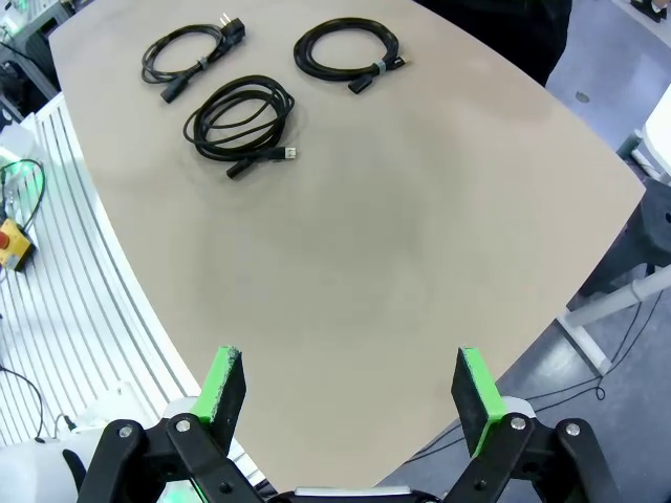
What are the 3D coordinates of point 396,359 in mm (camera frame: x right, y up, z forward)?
(59, -99, 357)

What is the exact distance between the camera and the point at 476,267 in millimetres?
382

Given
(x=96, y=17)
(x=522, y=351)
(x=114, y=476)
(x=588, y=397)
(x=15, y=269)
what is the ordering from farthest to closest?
(x=588, y=397)
(x=96, y=17)
(x=15, y=269)
(x=522, y=351)
(x=114, y=476)

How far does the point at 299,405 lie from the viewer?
34.9 centimetres

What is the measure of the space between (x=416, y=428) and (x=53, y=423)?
60.9 centimetres

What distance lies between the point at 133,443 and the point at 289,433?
27.4 centimetres

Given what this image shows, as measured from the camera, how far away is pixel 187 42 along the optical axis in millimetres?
551

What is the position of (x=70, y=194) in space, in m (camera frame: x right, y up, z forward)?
(-0.553, 0.135, 0.644)

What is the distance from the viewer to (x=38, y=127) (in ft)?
2.412

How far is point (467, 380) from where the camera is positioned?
13.1cm

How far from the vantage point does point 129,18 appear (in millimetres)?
617

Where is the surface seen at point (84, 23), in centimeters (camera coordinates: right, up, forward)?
(-62.2, 58.2, 64.9)

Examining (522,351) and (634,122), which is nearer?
(522,351)

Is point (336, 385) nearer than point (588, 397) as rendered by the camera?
Yes

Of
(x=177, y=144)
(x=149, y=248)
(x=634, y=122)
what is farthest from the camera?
(x=634, y=122)

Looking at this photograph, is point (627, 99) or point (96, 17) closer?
point (96, 17)

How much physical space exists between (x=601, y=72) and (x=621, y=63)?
0.900 feet

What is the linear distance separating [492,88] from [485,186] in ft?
0.552

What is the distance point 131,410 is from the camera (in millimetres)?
481

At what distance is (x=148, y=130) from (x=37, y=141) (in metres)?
0.545

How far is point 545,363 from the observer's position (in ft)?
3.767

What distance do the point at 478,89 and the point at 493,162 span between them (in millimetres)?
126

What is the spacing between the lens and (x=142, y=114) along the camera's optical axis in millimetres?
498
